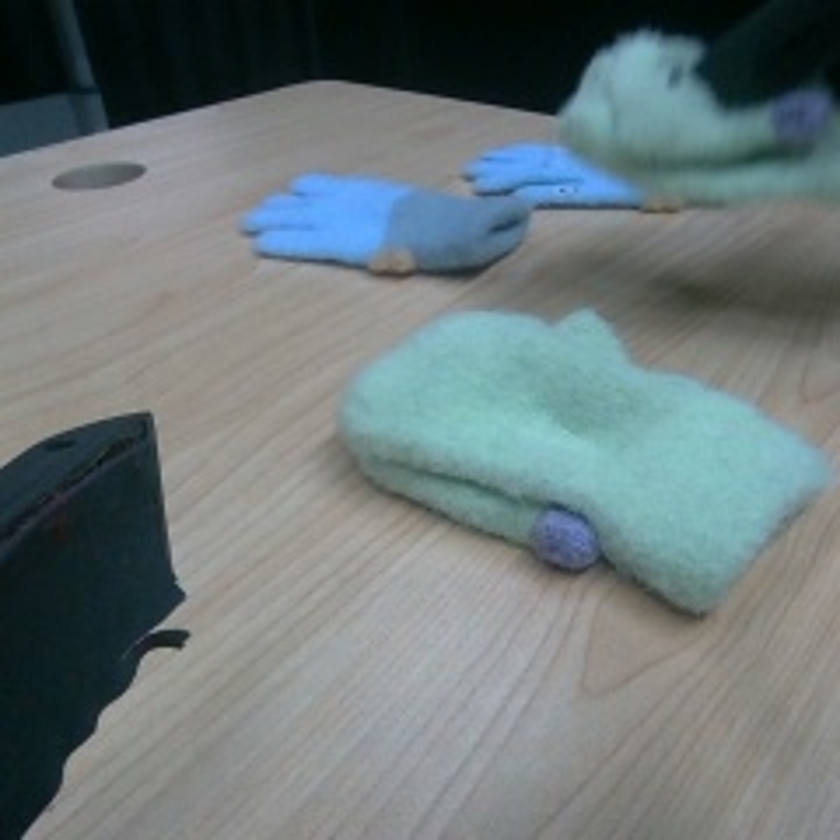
Pulling the plain green mitten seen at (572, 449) to centre it in the picture: is the trailing edge its left or right side?
Answer: right
Suppose the plain green mitten and a cup placed at the exact middle of the image trade positions. Which way does the cup travel, left or right?
Answer: right
